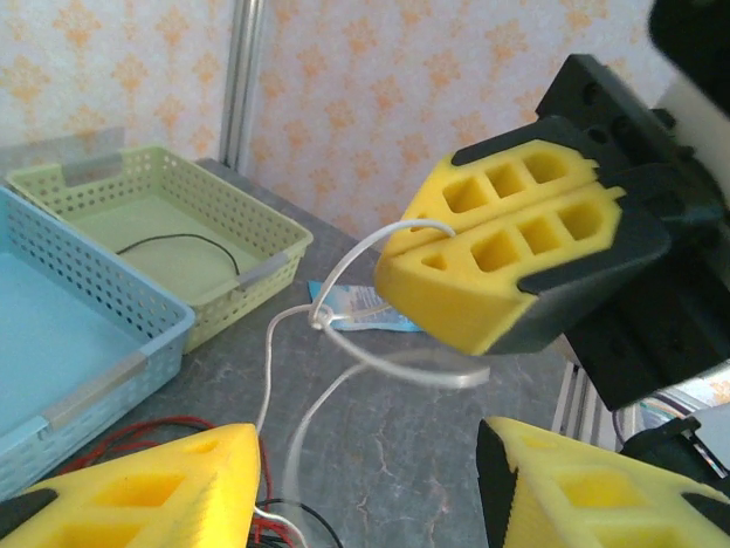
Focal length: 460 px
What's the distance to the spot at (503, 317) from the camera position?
In this image, the depth of the spot at (503, 317) is roughly 0.115 m.

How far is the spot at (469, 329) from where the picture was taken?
In camera coordinates, the spot at (469, 329) has a depth of 0.123 m.

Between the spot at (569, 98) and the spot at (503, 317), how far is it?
distance from the spot at (503, 317) to the spot at (569, 98) is roughly 0.086 m

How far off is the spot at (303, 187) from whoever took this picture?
The depth of the spot at (303, 187) is 0.858 m.

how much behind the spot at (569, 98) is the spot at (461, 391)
The difference in camera distance, the spot at (461, 391) minus the spot at (569, 98), is 0.403 m.

